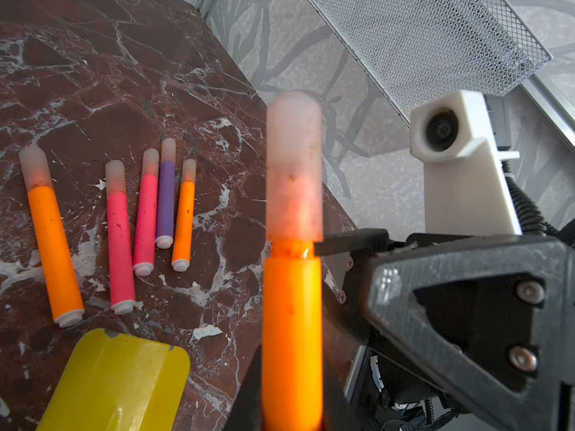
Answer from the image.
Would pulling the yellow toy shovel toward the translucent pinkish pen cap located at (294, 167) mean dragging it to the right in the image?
yes
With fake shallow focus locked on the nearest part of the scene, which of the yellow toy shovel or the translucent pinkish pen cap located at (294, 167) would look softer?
the yellow toy shovel
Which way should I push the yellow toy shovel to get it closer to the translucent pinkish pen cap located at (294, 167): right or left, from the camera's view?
right
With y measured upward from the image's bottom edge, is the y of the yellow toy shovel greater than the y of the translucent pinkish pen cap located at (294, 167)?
no
